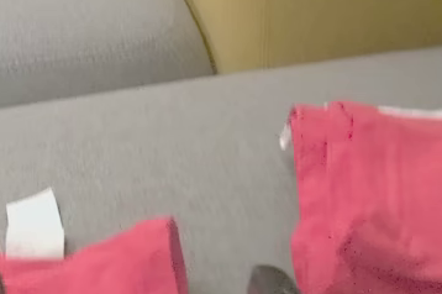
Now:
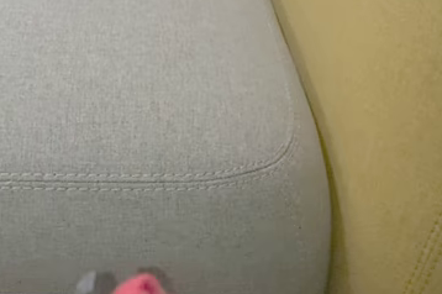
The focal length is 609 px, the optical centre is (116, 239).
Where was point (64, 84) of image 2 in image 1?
[19, 11]
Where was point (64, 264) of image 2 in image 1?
hidden
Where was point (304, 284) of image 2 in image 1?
hidden
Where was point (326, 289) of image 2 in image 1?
hidden
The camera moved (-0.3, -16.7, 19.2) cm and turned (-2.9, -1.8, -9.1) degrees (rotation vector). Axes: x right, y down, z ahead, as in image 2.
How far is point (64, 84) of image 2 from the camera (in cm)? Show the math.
In image 1: (19, 11)
Lens distortion: small
Corrected for the turn = (19, 11) rotated by (2.9, 1.8, 9.1) degrees = (77, -35)
Shift in y = -35 - 84 = -119 px
Pixels from centre = -35 - 239 = -274 px
Depth = (focal length × move down - pixels from centre × move ahead) / shift = (609 × (-16.7) - (-274) × 19.2) / (-119) = (-10170.3 - (-5260.8)) / (-119) = -4909.5 / (-119) = 41.3 cm
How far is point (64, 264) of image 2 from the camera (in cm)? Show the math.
In image 1: hidden, so can't triangulate
Estimated depth ≈ 38.1 cm
